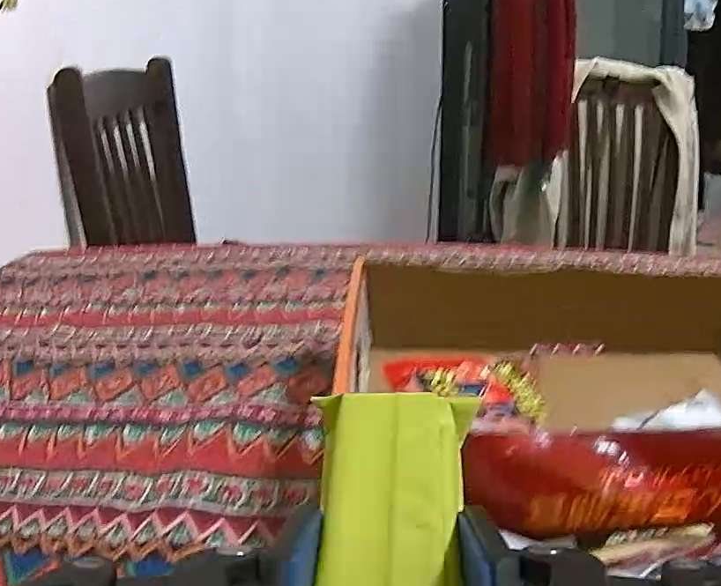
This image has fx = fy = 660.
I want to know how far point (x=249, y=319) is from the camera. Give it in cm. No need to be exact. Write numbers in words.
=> Fifty-six centimetres
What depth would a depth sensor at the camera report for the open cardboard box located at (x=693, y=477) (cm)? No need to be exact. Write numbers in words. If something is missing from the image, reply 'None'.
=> Twenty-seven centimetres
